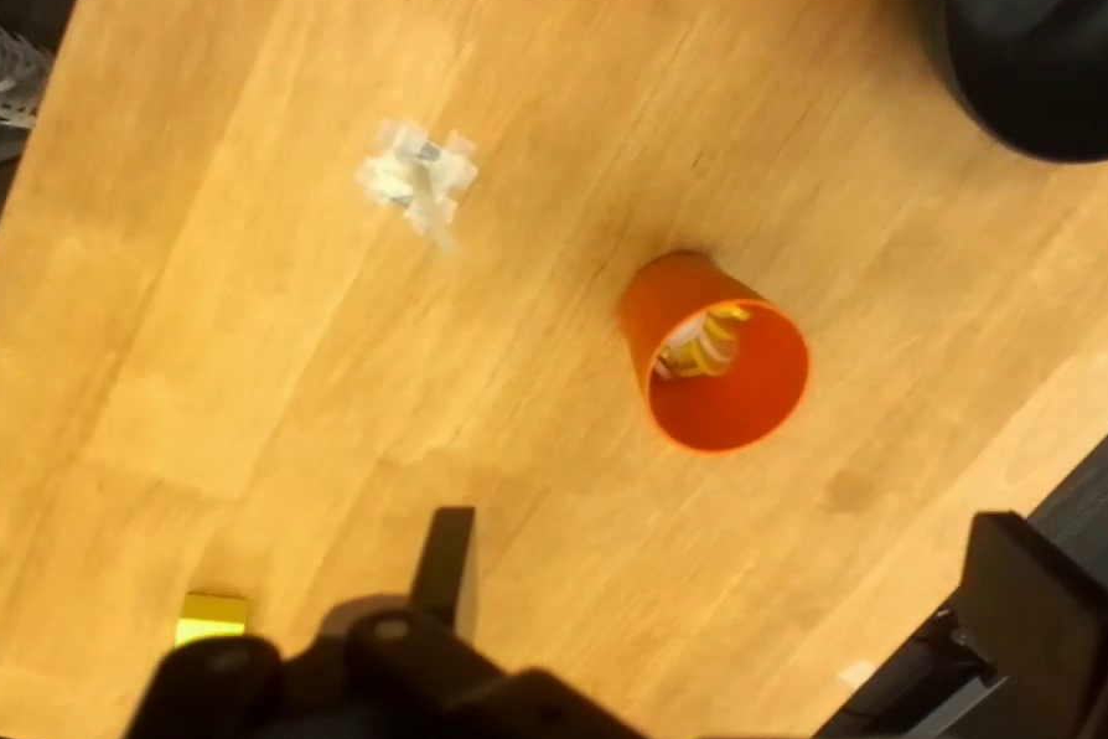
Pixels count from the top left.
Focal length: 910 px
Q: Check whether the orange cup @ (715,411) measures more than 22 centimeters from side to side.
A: no
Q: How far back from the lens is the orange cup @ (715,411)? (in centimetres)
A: 43.8 centimeters
